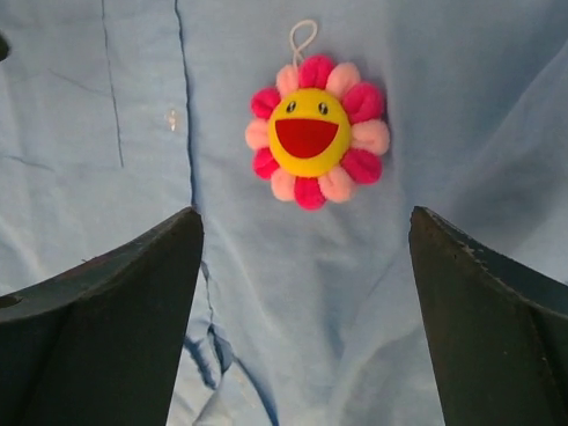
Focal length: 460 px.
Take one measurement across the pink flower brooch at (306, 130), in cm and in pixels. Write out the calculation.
Physical span ~ 6.7 cm
Edge pixels: (259, 176), (360, 80)
Span in pixels = sqrt((360 - 259)**2 + (176 - 80)**2) = 139 px
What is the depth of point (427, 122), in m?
0.195
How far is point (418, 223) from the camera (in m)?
0.139
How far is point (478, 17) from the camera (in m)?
0.178
